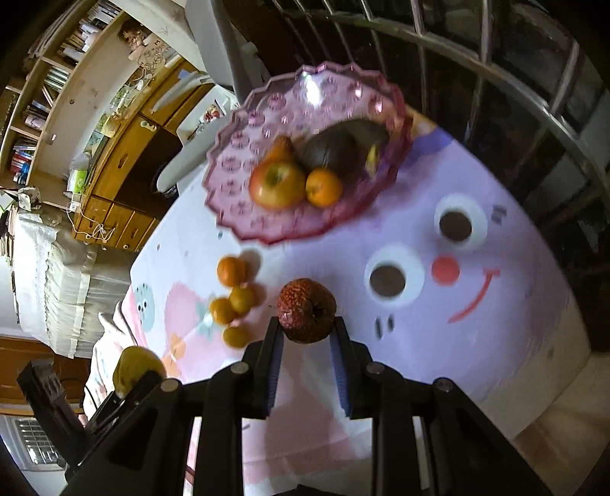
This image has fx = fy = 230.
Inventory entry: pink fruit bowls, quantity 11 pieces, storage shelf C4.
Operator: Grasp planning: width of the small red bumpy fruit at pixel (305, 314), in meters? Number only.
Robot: 0.029
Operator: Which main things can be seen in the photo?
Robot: Black gripper, fruit, pink bowl, cartoon tablecloth, chair, wooden desk, bookshelves
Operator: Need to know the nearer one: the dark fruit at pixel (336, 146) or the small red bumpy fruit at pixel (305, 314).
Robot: small red bumpy fruit
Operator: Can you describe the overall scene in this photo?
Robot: A black gripper reaches over a table with a colourful cartoon-face cloth in an indoor room. A pink bowl of fruit sits on the table, with several small orange fruits lying beside it. Shelves and a wooden desk are visible in the background.
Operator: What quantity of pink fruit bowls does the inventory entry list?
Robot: 11 pieces
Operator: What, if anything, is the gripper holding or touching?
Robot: It has a round, reddish-brown, rough-skinned fruit at the tips of its jaws.
